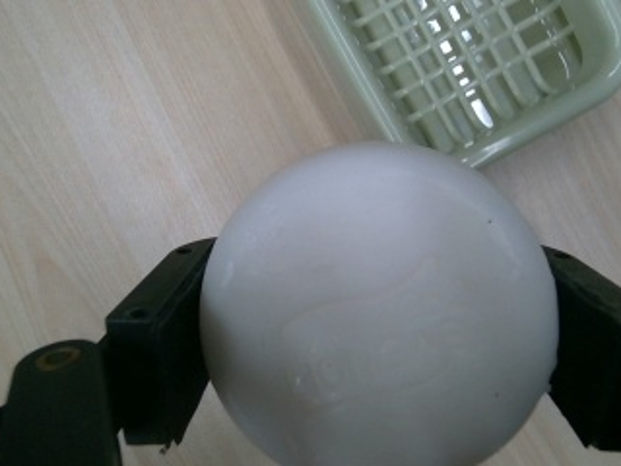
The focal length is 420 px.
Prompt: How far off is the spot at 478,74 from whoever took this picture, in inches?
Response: Approximately 6.0 in.

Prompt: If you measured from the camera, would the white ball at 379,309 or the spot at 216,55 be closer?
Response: It looks like the white ball at 379,309 is nearer.

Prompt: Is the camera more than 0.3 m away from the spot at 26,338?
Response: No

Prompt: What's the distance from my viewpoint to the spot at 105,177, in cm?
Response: Close to 17.6 cm.

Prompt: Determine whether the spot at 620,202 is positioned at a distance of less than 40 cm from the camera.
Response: Yes

